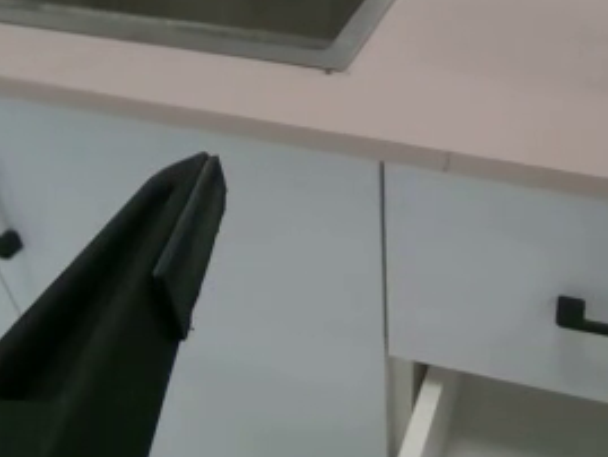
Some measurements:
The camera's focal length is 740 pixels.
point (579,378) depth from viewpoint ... 56.9 cm
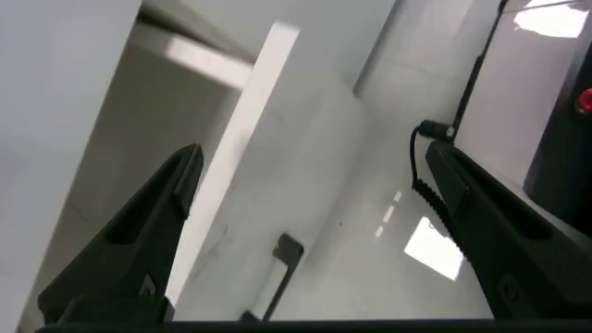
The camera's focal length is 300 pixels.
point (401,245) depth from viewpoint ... 62.6 cm
